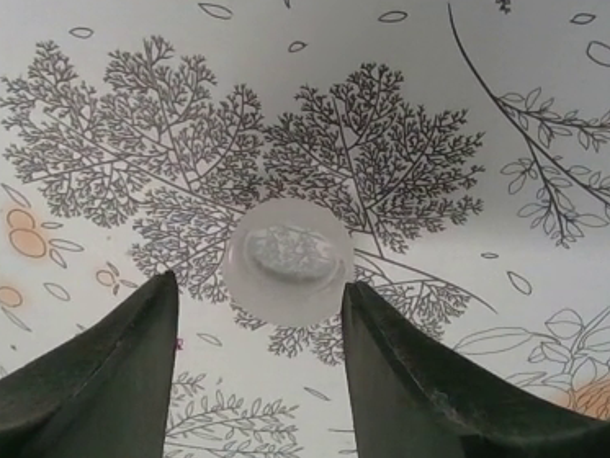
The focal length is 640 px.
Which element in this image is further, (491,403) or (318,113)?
(318,113)

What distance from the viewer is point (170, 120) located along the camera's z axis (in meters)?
0.15

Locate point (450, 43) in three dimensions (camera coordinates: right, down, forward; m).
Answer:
(0.030, -0.039, 0.136)

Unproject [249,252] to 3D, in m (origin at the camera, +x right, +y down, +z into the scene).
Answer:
(-0.015, 0.006, 0.171)

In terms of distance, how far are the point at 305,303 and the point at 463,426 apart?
111 millimetres

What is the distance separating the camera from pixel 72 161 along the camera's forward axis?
165 millimetres

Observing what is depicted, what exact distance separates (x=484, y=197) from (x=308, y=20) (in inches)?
2.30

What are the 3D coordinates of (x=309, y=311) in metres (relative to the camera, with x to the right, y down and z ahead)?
(0.001, 0.023, 0.178)

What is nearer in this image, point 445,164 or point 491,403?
point 491,403

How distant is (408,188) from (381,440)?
0.238 ft

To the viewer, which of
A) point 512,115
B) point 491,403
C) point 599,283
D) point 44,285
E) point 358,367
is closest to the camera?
point 491,403

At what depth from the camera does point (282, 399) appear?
20.1 cm

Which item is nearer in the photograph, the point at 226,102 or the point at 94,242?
the point at 226,102

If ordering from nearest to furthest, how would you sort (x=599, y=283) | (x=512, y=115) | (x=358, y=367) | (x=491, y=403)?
1. (x=491, y=403)
2. (x=358, y=367)
3. (x=512, y=115)
4. (x=599, y=283)

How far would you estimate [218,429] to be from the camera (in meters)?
0.21

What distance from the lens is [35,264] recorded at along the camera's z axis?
186 mm

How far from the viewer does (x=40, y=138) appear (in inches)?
6.38

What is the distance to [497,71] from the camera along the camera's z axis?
5.43 inches

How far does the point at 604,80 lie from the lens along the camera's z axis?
0.14m

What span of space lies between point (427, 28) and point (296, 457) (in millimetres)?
145

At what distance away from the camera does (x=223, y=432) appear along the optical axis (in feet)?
0.70

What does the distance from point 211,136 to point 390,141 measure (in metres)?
0.04

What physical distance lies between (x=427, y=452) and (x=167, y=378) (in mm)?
71
